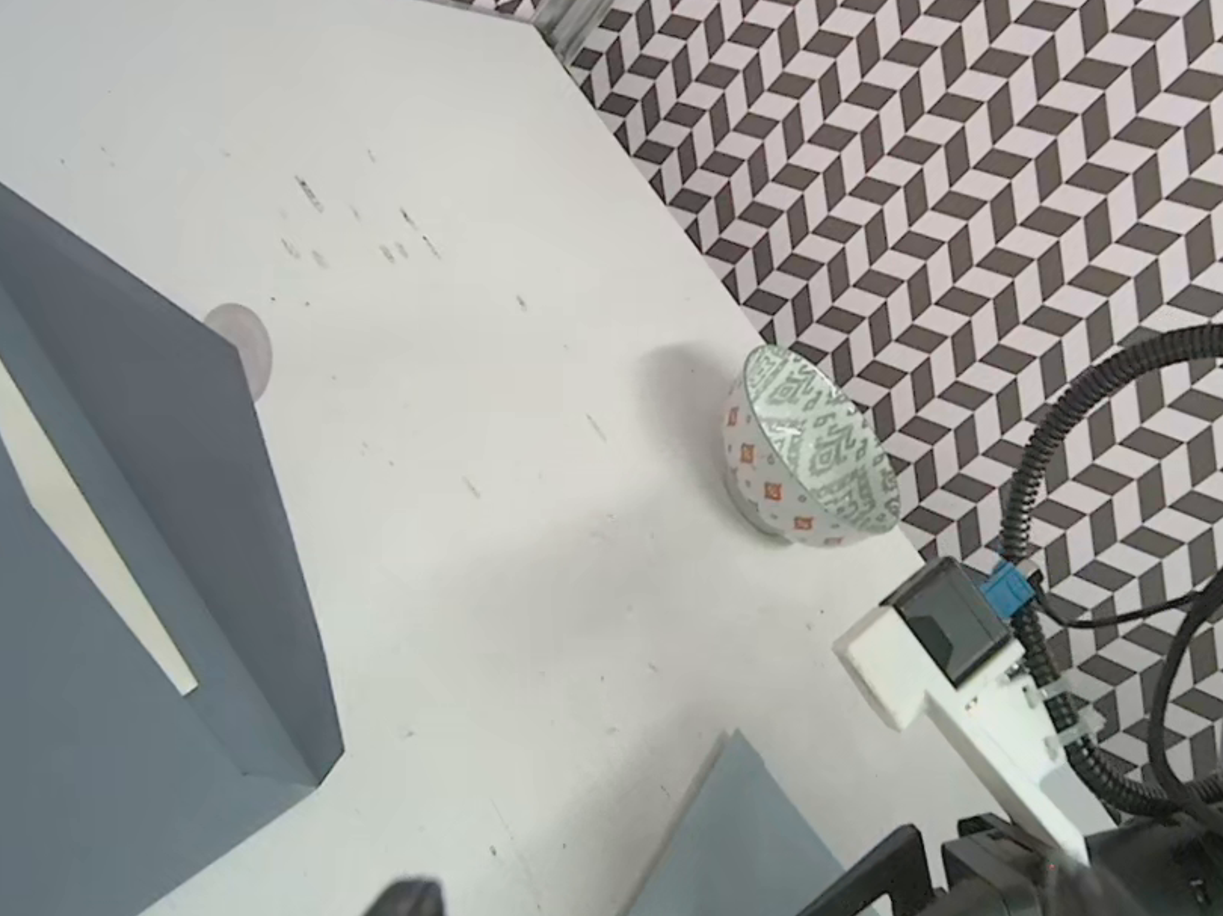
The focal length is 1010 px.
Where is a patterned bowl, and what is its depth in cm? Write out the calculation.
Location: (797, 503)
Endpoints: (746, 359), (844, 542)
Apparent size = √((844 - 746)² + (542 - 359)²) = 208 px
True size ≈ 10.7 cm
Depth = focal length · true size / apparent size = 1010 · 10.7 / 208 = 52.0 cm
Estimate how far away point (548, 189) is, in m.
0.66
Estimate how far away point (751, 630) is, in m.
0.51
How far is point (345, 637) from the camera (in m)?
0.35
